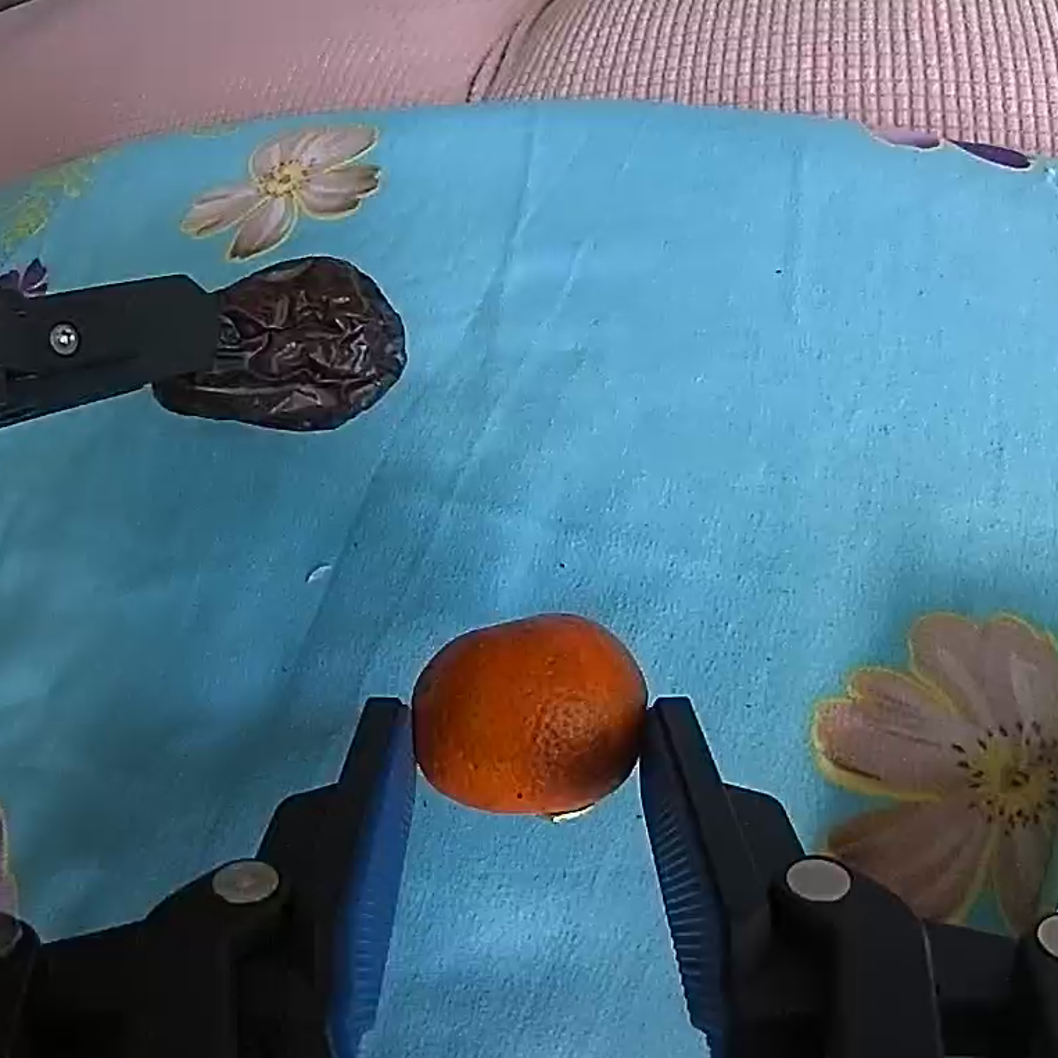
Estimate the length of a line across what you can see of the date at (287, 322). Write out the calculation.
Actual size ≈ 3.5 cm
Endpoints: (274, 429), (295, 260)
Size in the image = √((295 − 274)² + (429 − 260)²) = 170 px
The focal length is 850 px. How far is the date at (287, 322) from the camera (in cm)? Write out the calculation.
Depth = focal length × actual size ÷ size in the image = 850 × 3.5 ÷ 170 = 17.5 cm
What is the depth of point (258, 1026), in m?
0.065
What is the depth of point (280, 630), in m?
0.200
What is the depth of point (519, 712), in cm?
11.3
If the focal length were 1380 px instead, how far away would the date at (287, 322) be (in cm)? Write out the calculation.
Depth = focal length × actual size ÷ size in the image = 1380 × 3.5 ÷ 170 = 28.4 cm
